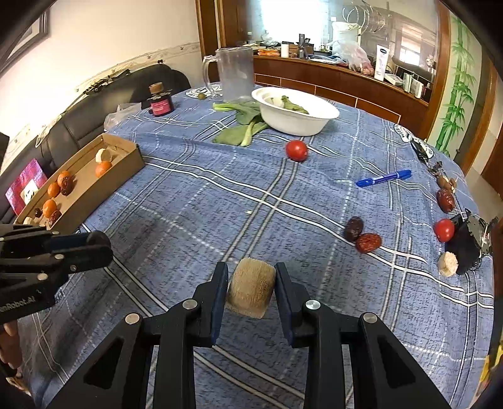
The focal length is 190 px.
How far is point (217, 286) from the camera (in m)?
0.09
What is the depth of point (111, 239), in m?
0.18
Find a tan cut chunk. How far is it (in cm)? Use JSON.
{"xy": [251, 291], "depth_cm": 10.0}
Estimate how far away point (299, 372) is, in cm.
10.3
